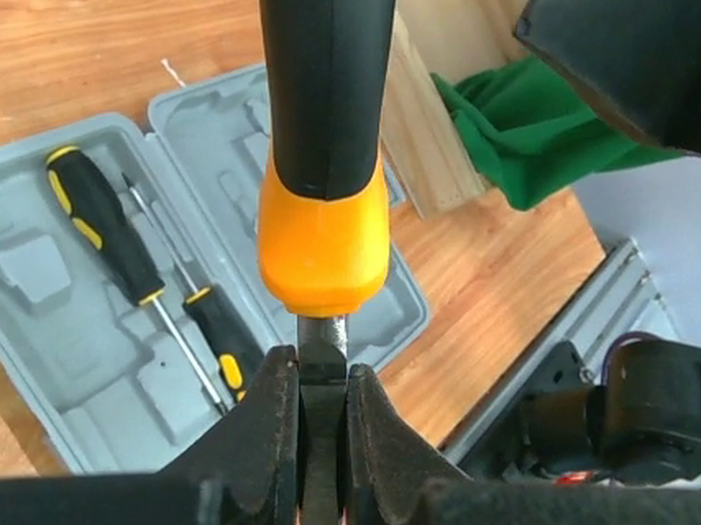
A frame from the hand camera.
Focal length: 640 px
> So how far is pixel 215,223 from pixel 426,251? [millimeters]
About 195 millimeters
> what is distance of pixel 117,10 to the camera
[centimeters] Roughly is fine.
About 38 centimeters
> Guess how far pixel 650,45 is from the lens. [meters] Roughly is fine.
About 0.21 meters
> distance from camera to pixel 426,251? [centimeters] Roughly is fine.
About 49 centimeters
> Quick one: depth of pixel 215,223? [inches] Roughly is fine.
About 14 inches
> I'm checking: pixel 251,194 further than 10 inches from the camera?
Yes
